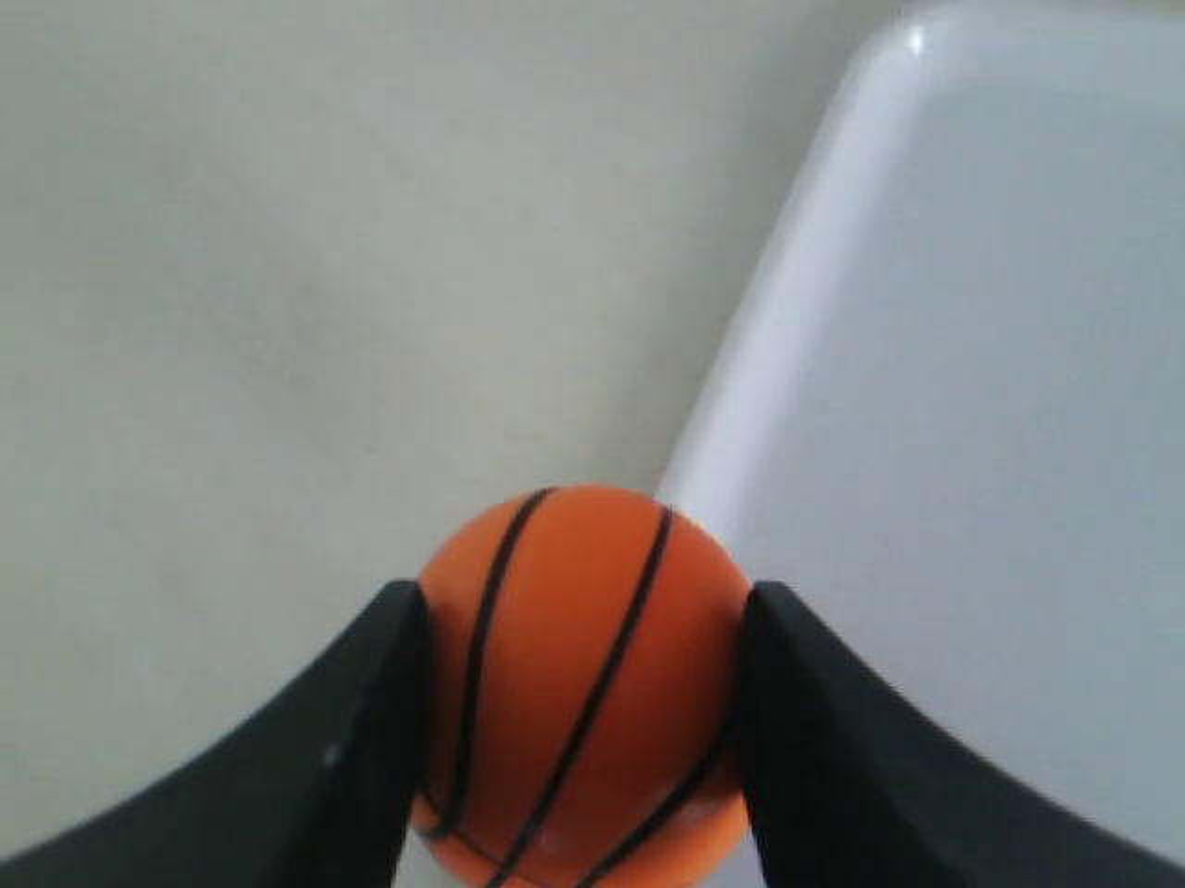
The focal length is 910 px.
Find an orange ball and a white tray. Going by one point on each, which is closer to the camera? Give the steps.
Orange ball: pixel (586, 605), depth ≈ 10.5 cm
White tray: pixel (935, 435), depth ≈ 20.6 cm
Comparison: 10.5 < 20.6
Answer: orange ball
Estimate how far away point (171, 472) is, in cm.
27.1
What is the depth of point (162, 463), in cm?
27.4
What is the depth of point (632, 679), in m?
0.09
